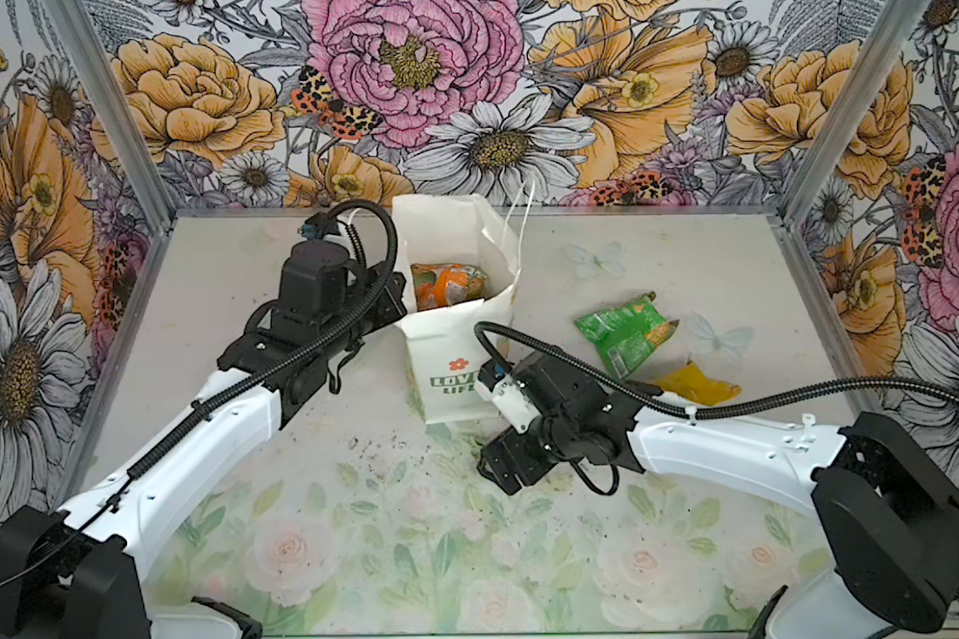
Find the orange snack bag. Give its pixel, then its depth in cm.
(435, 285), 96.2 cm
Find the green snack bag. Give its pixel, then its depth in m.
(631, 335), 1.004 m
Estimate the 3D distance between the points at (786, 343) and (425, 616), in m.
0.697
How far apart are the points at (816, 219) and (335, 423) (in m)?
0.932
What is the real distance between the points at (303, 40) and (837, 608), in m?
0.953
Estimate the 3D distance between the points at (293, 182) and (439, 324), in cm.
57.8
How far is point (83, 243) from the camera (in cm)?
102.6
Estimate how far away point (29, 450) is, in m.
0.886
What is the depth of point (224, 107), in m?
1.102
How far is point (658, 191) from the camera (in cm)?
125.5
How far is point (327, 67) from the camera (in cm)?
104.7
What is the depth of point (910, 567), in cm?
44.5
